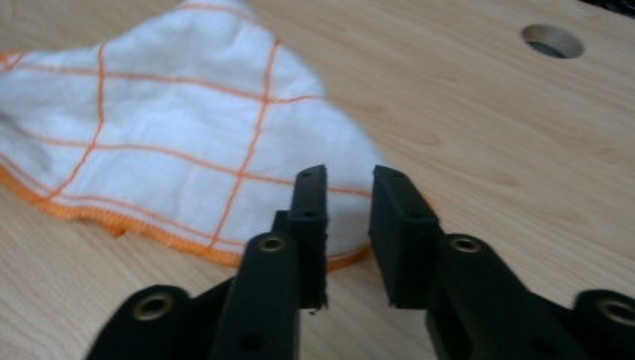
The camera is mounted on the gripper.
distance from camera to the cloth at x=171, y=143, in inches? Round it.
7 in, roughly.
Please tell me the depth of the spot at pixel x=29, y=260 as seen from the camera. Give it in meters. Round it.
The spot at pixel x=29, y=260 sits about 0.15 m away.
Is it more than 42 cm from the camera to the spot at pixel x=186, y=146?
Nope.
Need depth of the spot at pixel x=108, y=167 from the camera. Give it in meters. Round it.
Maybe 0.17 m.
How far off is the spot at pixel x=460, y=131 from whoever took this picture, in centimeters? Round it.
Estimated at 21 cm.
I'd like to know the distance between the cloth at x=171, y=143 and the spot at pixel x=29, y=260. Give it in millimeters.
The distance is about 85 mm.
